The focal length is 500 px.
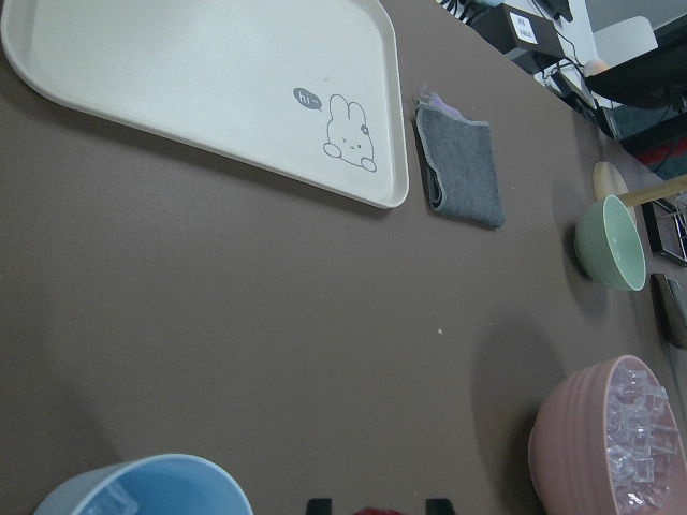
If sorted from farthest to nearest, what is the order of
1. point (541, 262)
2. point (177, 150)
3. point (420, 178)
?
point (541, 262) → point (420, 178) → point (177, 150)

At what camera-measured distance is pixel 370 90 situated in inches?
18.14

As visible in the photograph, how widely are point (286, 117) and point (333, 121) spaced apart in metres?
0.051

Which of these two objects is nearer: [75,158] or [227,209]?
[75,158]

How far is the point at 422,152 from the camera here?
1.628ft

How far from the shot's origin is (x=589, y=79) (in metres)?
0.856

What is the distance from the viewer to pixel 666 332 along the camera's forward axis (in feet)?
2.857

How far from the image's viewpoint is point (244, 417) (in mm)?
296

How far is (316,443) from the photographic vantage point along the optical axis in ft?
1.071

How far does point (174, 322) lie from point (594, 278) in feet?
1.914

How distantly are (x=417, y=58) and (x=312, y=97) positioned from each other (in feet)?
0.613

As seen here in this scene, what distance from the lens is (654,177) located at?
1.108 metres

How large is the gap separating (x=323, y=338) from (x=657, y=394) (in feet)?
1.233

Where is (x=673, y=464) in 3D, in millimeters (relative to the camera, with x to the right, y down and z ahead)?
(340, 210, 511)

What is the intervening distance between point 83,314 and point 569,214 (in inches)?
25.85

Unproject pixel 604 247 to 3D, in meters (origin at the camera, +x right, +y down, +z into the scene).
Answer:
(0.332, -0.017, 0.636)

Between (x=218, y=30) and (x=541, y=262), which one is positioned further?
(x=541, y=262)

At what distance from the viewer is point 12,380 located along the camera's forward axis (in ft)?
0.735

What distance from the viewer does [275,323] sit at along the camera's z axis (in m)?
0.328

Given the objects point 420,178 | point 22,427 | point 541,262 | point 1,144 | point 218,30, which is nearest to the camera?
point 22,427

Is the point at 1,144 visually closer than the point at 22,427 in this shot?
No

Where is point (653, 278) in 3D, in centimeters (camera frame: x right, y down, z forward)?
(56.1, 3.3, 90.5)

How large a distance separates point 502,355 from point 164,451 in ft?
1.153
